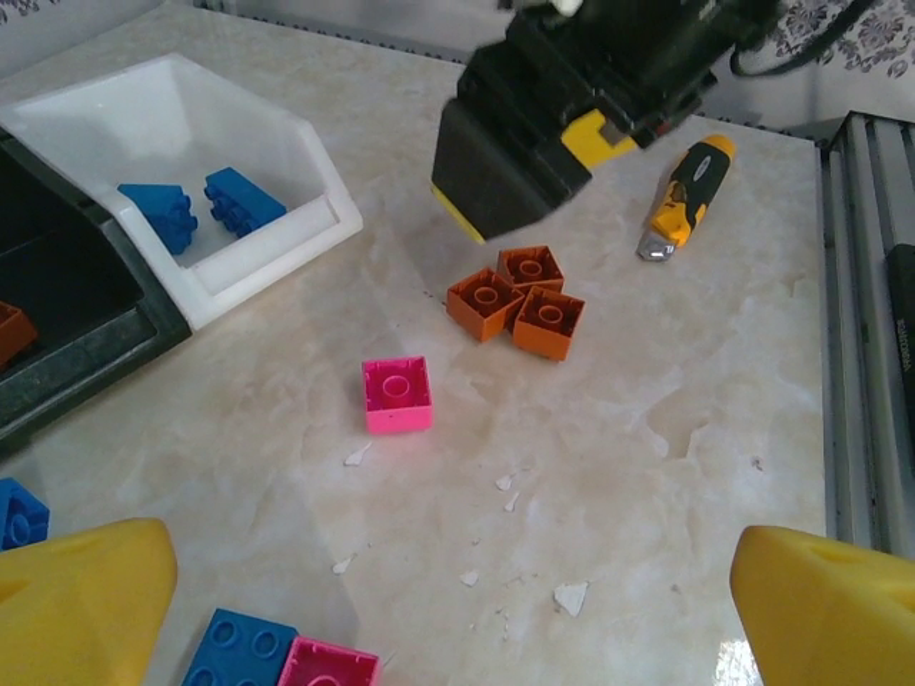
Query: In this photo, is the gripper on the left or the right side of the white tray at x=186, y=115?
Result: right
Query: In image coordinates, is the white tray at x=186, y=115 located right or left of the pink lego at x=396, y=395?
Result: left
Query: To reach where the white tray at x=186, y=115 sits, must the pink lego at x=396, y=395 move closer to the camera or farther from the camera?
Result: farther
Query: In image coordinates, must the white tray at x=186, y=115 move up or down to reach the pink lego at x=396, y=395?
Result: down
